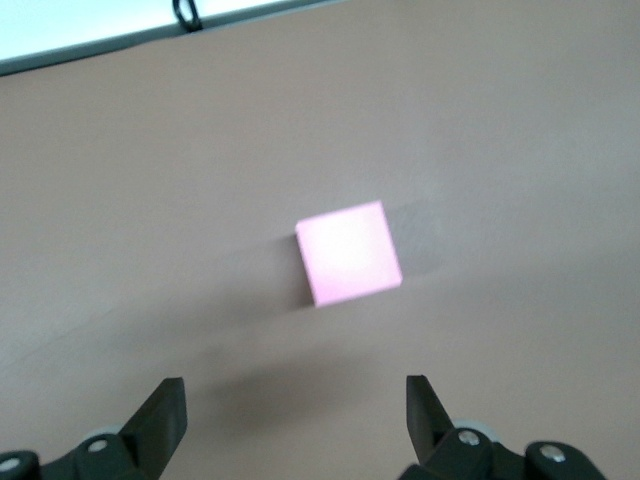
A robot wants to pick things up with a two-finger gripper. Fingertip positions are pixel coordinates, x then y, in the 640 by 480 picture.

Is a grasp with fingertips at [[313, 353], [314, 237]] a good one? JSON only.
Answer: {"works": false, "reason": "finger_hits_object"}

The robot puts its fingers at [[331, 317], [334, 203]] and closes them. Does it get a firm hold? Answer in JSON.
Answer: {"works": true}

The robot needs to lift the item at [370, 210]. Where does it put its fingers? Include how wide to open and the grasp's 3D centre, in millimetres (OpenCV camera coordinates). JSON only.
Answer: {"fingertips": [[292, 269], [397, 242]], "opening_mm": 84, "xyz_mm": [18, 11, 298]}

